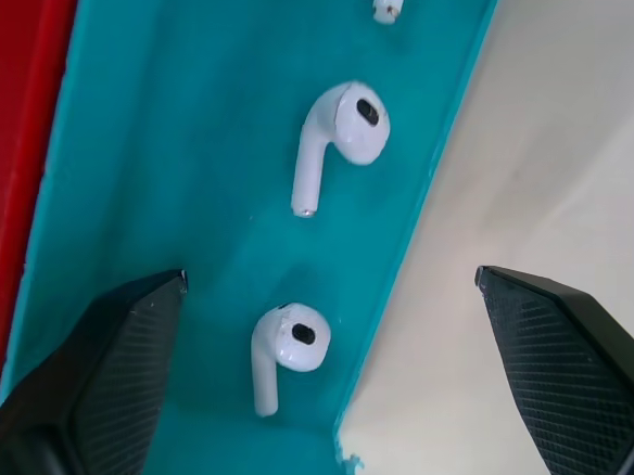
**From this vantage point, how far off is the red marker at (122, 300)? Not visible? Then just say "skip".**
skip

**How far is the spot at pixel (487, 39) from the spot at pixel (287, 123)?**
They're about 0.058 m apart.

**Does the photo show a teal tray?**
Yes.

